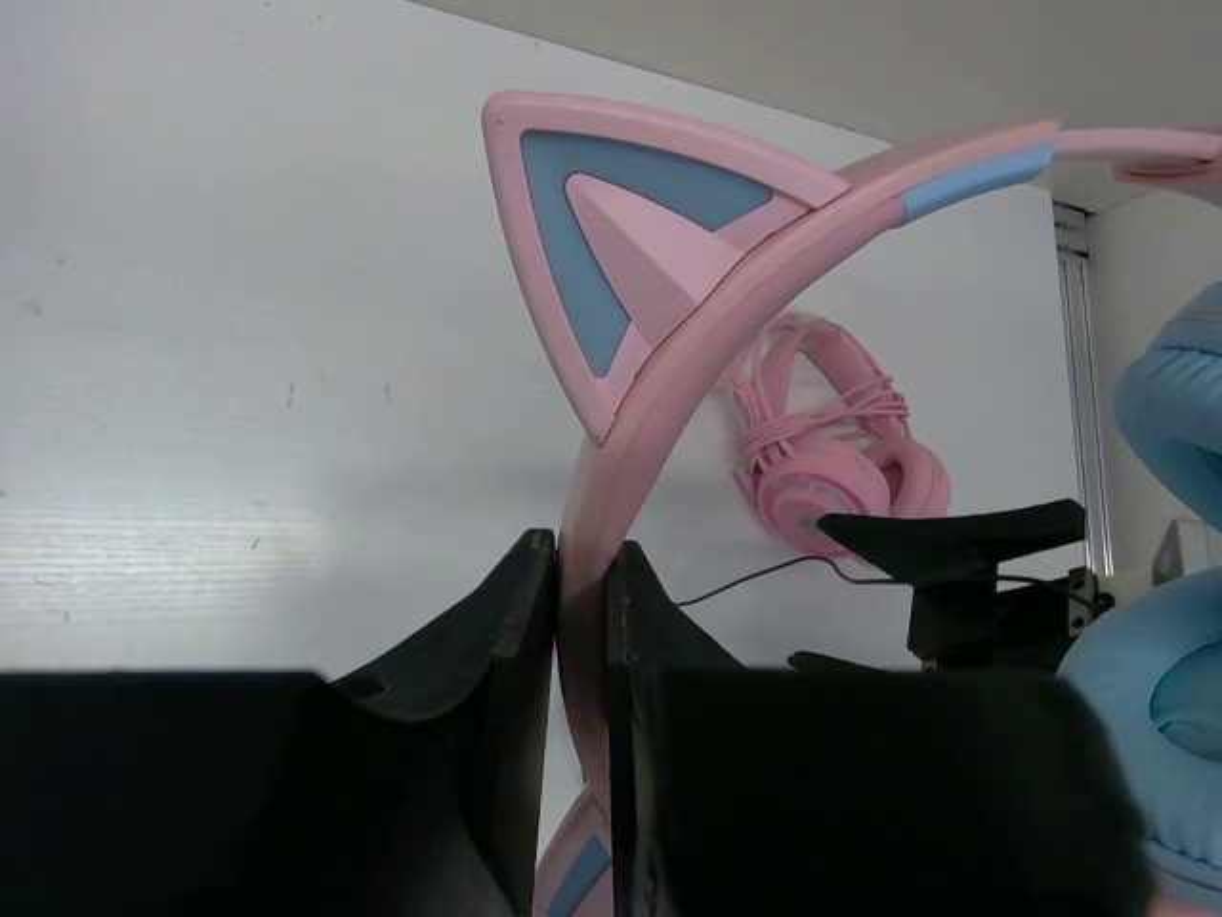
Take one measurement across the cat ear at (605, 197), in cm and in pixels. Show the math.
Real size ≈ 4.1 cm
Edge pixels: (500, 94), (706, 296)
Apparent size = √((706 - 500)² + (296 - 94)²) = 289 px
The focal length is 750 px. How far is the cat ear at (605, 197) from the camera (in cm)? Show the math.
Distance from the camera = focal length × real size / apparent size = 750 × 4.1 / 289 = 10.6 cm
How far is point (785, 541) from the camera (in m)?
0.623
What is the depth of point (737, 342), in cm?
11.5
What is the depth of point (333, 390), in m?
0.520
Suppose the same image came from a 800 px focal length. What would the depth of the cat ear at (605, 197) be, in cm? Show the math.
Distance from the camera = focal length × real size / apparent size = 800 × 4.1 / 289 = 11.3 cm
